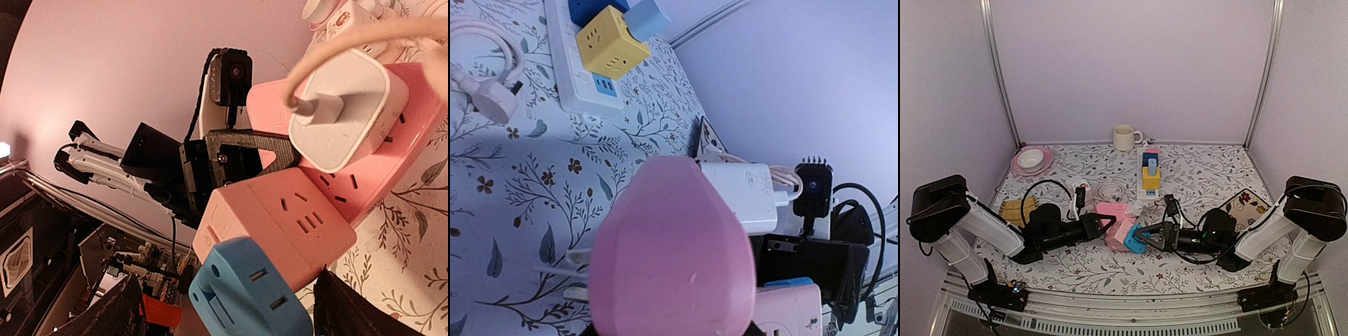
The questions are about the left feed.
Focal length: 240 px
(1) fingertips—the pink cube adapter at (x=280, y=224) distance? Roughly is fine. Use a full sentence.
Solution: The Euclidean distance from the gripper fingertips to the pink cube adapter at (x=280, y=224) is 4 cm.
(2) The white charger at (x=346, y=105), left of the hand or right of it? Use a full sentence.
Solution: Relative to my fingers, the white charger at (x=346, y=105) is on my right.
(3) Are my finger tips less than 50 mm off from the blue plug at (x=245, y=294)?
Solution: Yes
